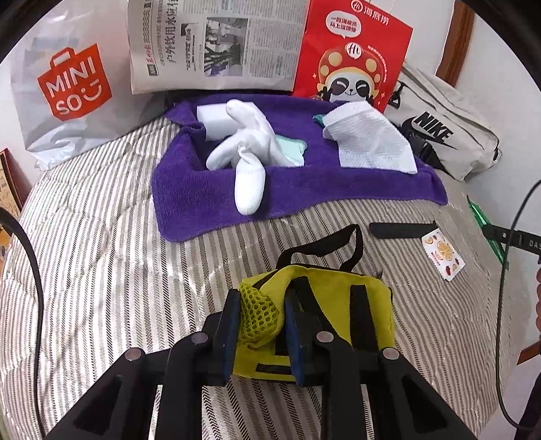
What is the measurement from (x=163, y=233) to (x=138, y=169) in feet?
0.367

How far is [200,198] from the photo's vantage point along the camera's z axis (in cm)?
16.6

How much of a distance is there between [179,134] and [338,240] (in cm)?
18.5

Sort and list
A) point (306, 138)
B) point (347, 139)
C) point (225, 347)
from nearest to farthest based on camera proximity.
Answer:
point (225, 347) < point (347, 139) < point (306, 138)

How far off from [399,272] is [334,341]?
15.4 cm

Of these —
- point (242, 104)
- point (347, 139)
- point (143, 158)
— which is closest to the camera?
point (242, 104)

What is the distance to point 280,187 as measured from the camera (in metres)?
0.186

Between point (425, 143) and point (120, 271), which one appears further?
point (425, 143)

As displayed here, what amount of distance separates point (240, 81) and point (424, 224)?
340 mm

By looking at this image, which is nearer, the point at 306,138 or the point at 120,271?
the point at 120,271

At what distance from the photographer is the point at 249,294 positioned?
10.8 centimetres

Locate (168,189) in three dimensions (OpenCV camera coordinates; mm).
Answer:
(-80, -25, 159)

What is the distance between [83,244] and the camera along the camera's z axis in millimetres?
145

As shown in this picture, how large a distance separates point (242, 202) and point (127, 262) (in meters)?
0.105

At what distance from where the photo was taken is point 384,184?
9.23 inches

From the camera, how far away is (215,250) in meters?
0.168

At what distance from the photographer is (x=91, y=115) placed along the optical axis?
0.626 ft

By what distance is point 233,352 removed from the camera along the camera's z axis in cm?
7.6

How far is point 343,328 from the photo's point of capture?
11.4cm

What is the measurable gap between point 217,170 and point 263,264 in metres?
0.084

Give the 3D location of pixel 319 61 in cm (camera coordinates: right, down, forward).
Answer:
(8.9, -28.2, 30.8)

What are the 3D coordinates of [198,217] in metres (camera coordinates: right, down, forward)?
(-0.058, -0.002, 0.170)

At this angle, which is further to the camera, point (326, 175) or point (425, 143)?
point (425, 143)
